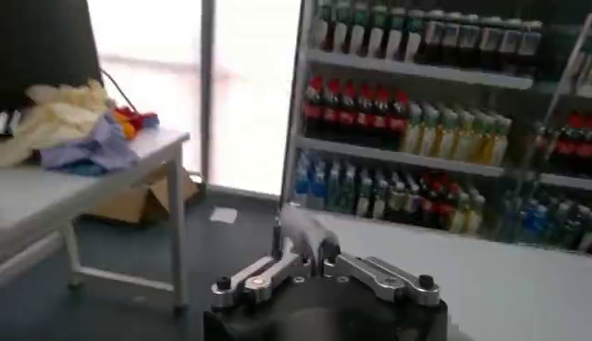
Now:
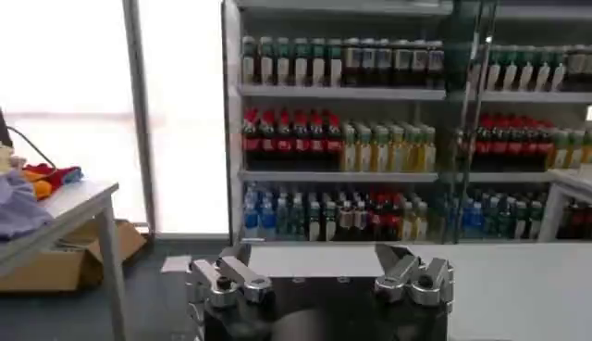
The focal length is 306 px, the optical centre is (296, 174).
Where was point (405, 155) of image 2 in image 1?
[472, 144]
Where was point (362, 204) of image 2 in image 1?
[416, 188]
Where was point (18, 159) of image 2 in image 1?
[111, 101]
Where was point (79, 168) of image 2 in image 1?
[155, 114]
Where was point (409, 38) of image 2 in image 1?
[502, 15]
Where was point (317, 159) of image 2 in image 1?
[377, 136]
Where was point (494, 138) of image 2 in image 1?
[580, 139]
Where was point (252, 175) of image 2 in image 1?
[310, 143]
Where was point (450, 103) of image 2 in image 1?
[535, 94]
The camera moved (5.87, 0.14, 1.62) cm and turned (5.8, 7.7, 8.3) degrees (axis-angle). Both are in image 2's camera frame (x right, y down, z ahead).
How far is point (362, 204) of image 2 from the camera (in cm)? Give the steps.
In image 1: (416, 188)
Lens distortion: small
Corrected for the turn = (416, 188) rotated by (-5.8, -7.7, -8.3) degrees = (374, 204)
Shift in x = 374 - 362 = 12 px
Pixels from centre = 374 - 296 = 78 px
Depth = (focal length * move right - pixels from centre * move ahead) / shift = (306 * 5.87 - 78 * 1.62) / 12 = (1796.22 - 126.36) / 12 = 1669.86 / 12 = 139.2 cm
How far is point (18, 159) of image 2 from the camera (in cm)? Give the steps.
In image 1: (111, 101)
Lens distortion: small
Corrected for the turn = (111, 101) rotated by (-5.8, -7.7, -8.3) degrees = (46, 160)
Shift in x = 46 - 18 = 28 px
Pixels from centre = 46 - 296 = -250 px
Depth = (focal length * move right - pixels from centre * move ahead) / shift = (306 * 5.87 - (-250) * 1.62) / 28 = (1796.22 - (-405)) / 28 = 2201.22 / 28 = 78.6 cm
